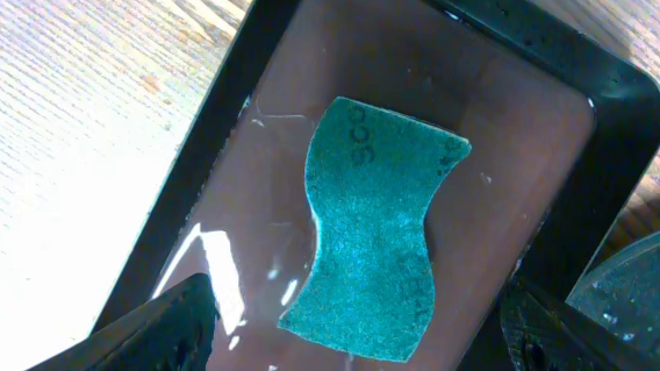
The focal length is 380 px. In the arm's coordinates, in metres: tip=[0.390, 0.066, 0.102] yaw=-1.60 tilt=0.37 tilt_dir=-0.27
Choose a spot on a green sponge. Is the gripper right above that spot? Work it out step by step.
Green sponge: at (368, 226)
Spot straight below the gripper: (341, 218)
Gap right in the picture ≈ 0.013 m
Gap up in the picture ≈ -0.004 m
Picture right, in the arm's axes = (cos(yaw), sin(yaw)) = (cos(-1.60), sin(-1.60)) = (-0.029, -1.000)
Picture up, in the arm's axes = (-sin(yaw), cos(yaw)) = (1.000, -0.029)
Move = gap right · picture right + gap up · picture up = 0.013 · (-0.029, -1.000) + (-0.004) · (1.000, -0.029) = (-0.004, -0.013) m
New position = tip + move = (0.390, 0.066) + (-0.004, -0.013) = (0.386, 0.053) m
Distance to move = √((-0.004)² + (-0.013)²) = 0.014 m
Lined up (within 0.02 m)? 0.014 < 0.02, so yes
